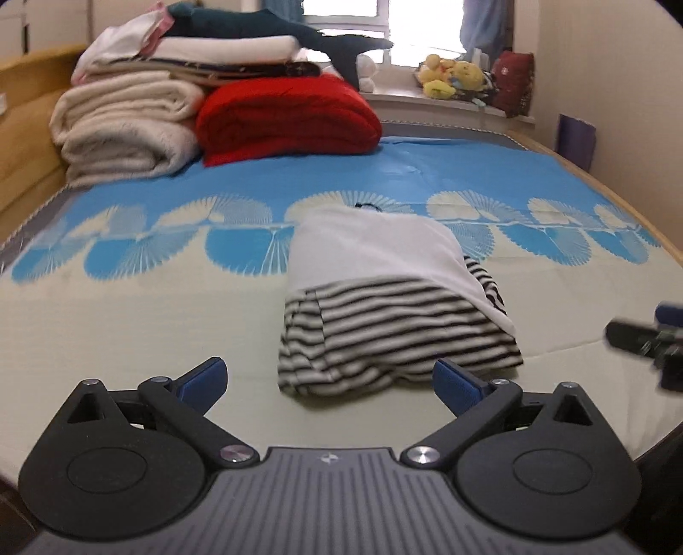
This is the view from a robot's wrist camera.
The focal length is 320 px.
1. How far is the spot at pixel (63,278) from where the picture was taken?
About 0.474 m.
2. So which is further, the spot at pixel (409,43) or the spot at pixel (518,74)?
The spot at pixel (409,43).
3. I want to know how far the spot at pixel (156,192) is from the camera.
0.766 m.
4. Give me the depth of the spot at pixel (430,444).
It's about 0.063 m away.
